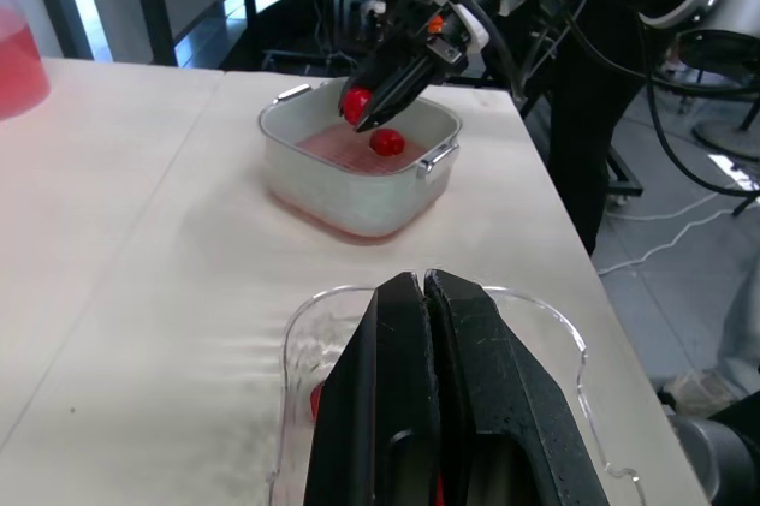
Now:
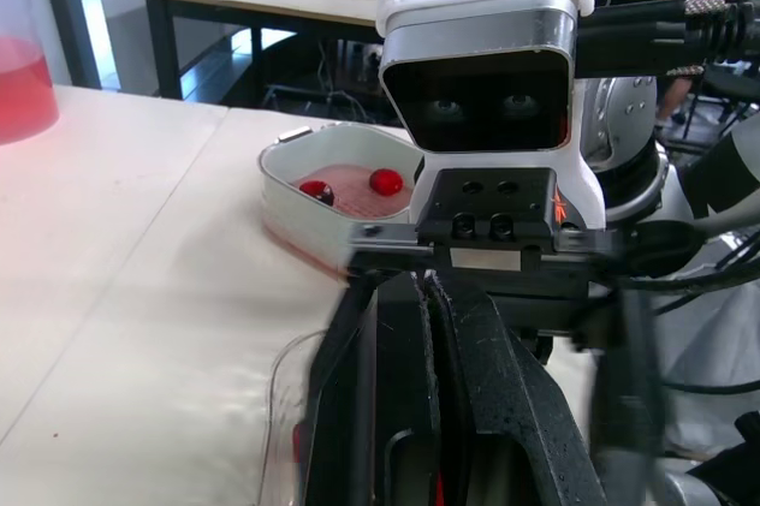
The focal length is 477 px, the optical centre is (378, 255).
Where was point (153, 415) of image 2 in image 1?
[167, 386]
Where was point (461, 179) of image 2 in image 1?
moved
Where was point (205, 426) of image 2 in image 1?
[220, 395]
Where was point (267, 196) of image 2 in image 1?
[270, 158]
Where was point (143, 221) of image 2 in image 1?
[144, 192]
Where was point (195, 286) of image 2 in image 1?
[201, 255]
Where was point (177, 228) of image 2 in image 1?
[179, 198]
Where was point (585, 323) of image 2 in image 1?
moved
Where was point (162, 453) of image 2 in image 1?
[179, 424]
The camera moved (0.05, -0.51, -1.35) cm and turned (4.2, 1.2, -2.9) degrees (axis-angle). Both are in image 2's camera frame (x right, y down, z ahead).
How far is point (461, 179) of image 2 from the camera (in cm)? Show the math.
Same point in image 1: it moved, so can't triangulate
Estimated depth ≈ 13.6 cm
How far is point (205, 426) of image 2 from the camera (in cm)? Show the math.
Same point in image 1: (220, 395)
Lens distortion: small
Corrected for the turn = (220, 395) rotated by (-4.2, -1.2, 2.9) degrees = (197, 426)
Disparity in x = 197 − 205 = -8 px, too small to triangulate
Estimated depth ≈ 28.9 cm
